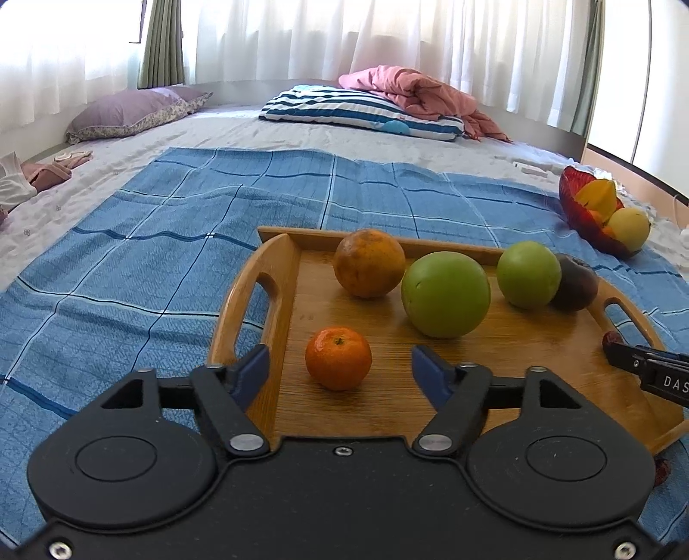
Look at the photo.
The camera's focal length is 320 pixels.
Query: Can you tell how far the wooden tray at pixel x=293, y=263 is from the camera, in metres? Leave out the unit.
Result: 0.266
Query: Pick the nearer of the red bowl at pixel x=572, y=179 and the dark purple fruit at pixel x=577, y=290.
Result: dark purple fruit
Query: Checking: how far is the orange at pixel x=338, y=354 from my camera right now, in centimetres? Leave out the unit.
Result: 16.4
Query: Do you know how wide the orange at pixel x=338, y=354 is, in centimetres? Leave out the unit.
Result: 3.6
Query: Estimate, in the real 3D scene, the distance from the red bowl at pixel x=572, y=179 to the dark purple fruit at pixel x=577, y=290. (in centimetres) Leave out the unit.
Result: 38.3
